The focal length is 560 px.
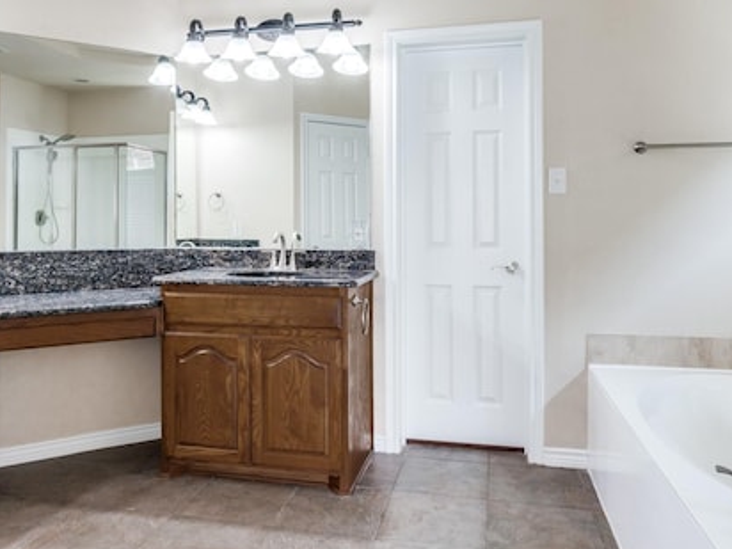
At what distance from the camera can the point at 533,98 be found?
2.53 metres

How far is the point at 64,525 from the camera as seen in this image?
2.09 meters

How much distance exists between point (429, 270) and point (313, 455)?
1.06 meters

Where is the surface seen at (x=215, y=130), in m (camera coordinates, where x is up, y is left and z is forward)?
(0.74, 0.77, 2.84)

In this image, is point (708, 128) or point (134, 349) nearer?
point (708, 128)

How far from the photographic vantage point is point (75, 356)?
2.74 metres

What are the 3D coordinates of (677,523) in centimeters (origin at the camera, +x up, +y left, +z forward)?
(-58, -72, 138)

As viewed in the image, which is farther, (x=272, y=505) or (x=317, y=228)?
(x=317, y=228)

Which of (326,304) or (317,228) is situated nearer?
(326,304)

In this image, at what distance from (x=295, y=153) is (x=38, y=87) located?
1247 millimetres

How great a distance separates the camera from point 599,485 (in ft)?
7.61

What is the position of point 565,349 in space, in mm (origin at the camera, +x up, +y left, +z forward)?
(-331, -897, 2596)

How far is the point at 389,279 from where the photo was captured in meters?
2.73

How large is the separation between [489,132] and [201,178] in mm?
1466

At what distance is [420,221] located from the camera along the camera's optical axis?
9.35ft

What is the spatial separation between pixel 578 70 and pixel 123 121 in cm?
217

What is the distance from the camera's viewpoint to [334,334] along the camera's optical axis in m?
2.30

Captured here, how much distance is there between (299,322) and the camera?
2.31m

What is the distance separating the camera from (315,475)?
7.76 ft

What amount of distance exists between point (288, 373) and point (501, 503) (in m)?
0.98

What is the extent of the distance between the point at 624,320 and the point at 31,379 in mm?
2725
